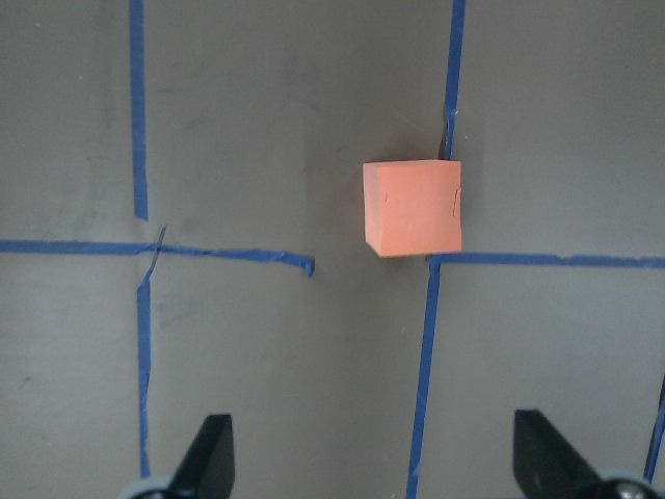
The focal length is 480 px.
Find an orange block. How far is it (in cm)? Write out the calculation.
Pixel: (411, 197)
Edges: (365, 210), (460, 206)
Size in pixels = √((460 - 365)² + (210 - 206)²) = 95 px
Real size ≈ 7.1 cm
Depth = focal length · real size / size in pixels = 480 · 7.1 / 95 = 35.9 cm
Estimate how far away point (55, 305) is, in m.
0.376
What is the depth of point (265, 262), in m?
0.387
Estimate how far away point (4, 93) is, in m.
0.341
